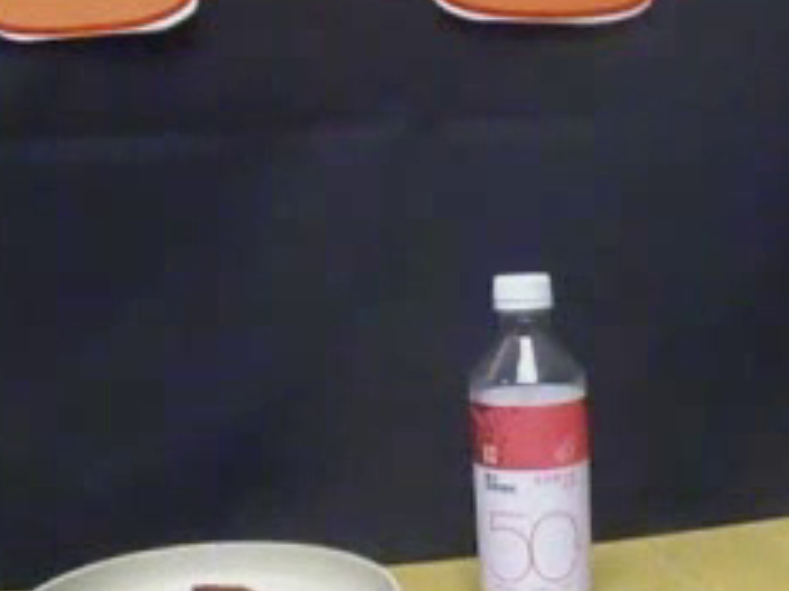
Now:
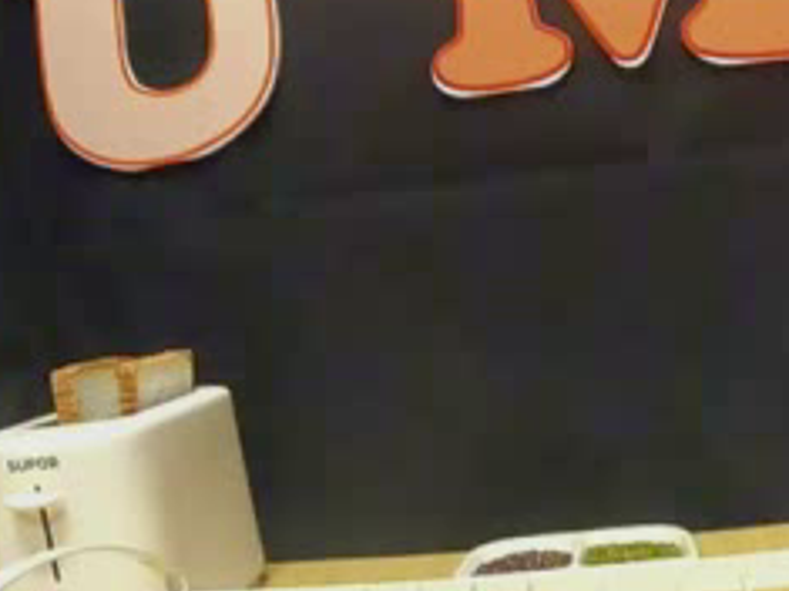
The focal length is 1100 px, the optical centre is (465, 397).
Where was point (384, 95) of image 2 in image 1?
out of view
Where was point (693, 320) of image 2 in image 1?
out of view
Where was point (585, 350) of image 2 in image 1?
out of view
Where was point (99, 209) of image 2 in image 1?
out of view
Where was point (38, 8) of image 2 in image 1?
out of view
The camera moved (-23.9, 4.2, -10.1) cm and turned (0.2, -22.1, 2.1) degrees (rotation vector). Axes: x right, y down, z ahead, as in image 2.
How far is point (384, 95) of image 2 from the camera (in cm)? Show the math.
Same point in image 1: out of view, so can't triangulate
Depth ≈ 87.4 cm
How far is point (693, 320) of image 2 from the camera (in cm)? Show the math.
Same point in image 1: out of view, so can't triangulate
Depth ≈ 83.9 cm
